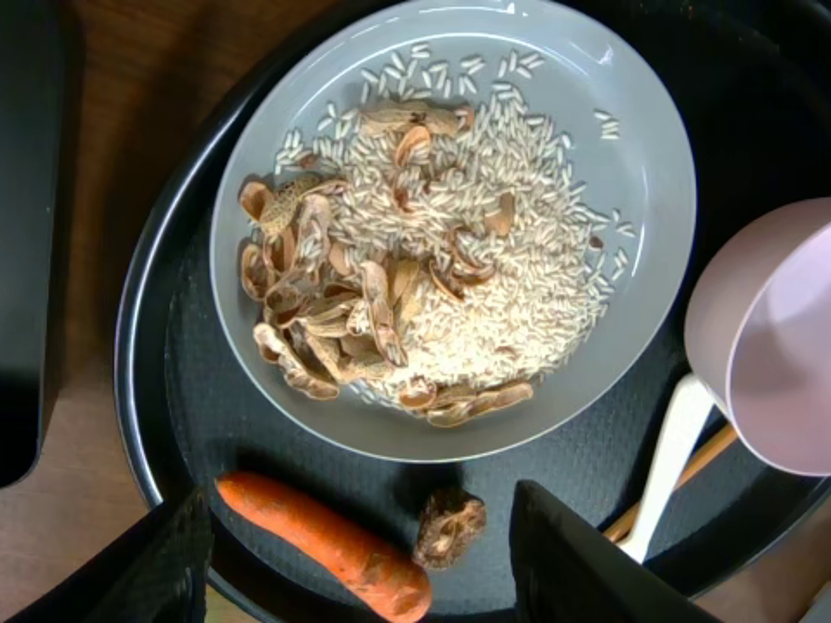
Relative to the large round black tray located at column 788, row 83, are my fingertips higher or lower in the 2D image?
lower
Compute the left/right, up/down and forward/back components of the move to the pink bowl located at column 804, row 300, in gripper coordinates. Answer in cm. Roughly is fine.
right 20, down 4 and forward 16
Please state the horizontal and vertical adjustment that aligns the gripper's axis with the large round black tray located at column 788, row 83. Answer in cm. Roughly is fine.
right 17 and up 6
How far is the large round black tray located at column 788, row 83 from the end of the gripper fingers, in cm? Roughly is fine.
24
